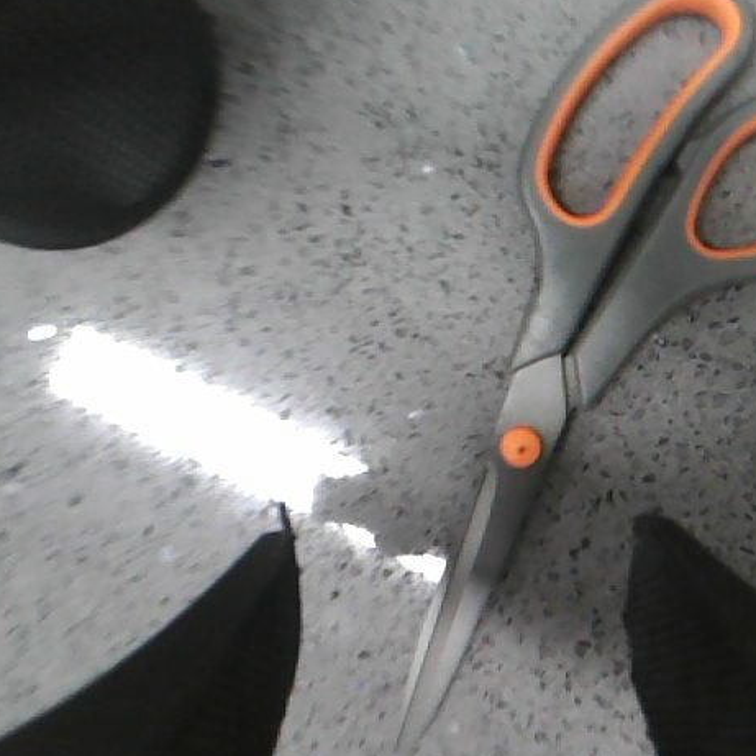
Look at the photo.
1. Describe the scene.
A pair of scissors with grey and orange handles lies closed on a speckled grey surface, with the blades pointing toward the bottom of the view. A dark rounded object is partly visible at the top left, and a bright light reflects off the surface. Two black gripper fingers show at the lower left and lower right.
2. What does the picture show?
It shows a pair of scissors on a speckled grey surface between two black gripper fingers, with part of a dark rounded object in the corner.
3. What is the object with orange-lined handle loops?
It is a pair of scissors.
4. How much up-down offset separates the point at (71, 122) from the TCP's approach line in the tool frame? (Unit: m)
up by 0.059 meters
